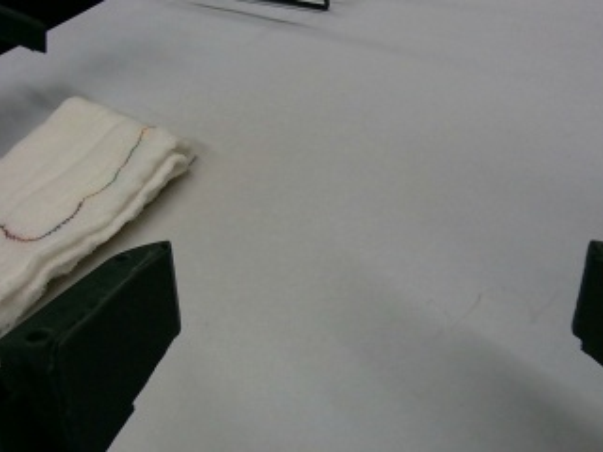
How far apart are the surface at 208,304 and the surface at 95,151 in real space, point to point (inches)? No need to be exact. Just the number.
6

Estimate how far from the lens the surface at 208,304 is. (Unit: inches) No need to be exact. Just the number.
7

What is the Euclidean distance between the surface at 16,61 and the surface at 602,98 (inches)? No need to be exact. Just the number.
23

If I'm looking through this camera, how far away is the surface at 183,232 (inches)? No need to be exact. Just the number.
8

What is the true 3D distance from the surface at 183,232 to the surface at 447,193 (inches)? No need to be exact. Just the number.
5

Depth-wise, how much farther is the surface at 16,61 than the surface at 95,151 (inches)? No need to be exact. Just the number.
9

